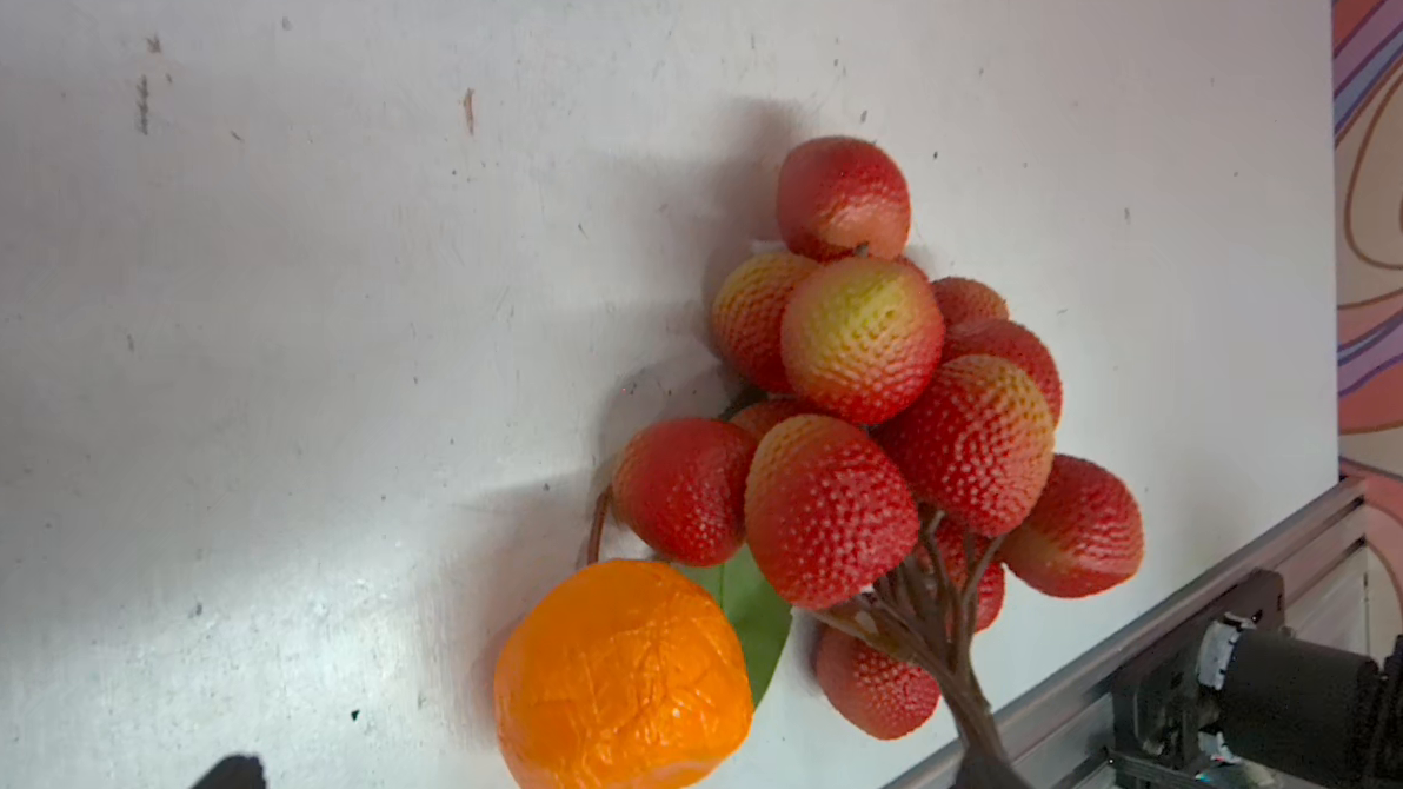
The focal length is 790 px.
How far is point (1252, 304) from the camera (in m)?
0.47
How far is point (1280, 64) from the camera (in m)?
0.49
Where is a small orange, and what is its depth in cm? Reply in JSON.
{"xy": [624, 696], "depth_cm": 15.9}
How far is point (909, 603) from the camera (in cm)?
19.0
